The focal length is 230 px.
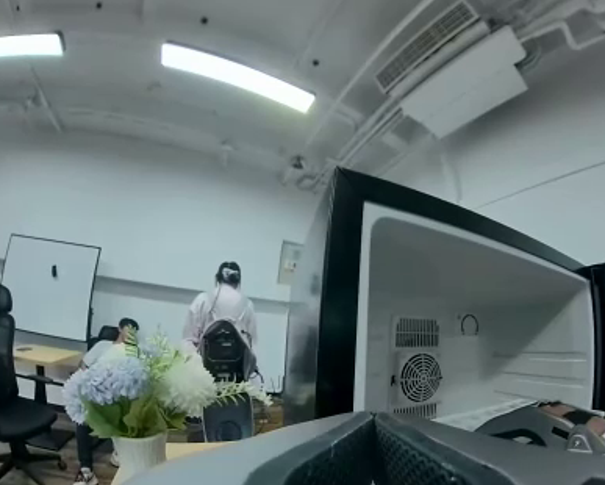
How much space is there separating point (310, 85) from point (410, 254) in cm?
254.8

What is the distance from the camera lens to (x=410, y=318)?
13.25 inches

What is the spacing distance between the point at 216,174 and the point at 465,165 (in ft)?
8.83

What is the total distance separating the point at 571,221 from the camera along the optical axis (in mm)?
857

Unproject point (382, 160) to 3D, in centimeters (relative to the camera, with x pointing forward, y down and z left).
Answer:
(281.5, -104.3, -93.0)

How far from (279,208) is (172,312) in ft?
5.63

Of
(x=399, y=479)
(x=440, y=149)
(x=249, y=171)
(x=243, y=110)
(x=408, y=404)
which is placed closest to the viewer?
(x=399, y=479)

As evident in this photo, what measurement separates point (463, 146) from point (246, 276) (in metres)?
2.61

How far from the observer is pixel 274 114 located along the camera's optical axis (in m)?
2.54

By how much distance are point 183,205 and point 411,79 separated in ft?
8.32

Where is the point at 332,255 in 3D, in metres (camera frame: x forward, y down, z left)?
(0.136, 0.007, -0.017)

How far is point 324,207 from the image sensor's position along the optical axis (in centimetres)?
16.8

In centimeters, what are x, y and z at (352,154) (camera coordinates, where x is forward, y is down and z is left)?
(264.6, -101.1, -52.4)

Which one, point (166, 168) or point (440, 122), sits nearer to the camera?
point (440, 122)

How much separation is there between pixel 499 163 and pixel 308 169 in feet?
6.99

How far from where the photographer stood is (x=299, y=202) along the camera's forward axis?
325.4cm

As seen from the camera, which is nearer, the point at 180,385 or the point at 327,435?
the point at 327,435

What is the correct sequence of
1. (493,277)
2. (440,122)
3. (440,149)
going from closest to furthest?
(493,277) < (440,122) < (440,149)

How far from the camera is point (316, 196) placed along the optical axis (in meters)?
3.37

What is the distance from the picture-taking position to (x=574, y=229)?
830mm

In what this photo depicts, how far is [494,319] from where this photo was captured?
1.083ft

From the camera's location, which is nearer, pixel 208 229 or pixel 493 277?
pixel 493 277

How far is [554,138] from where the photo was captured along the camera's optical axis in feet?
3.43
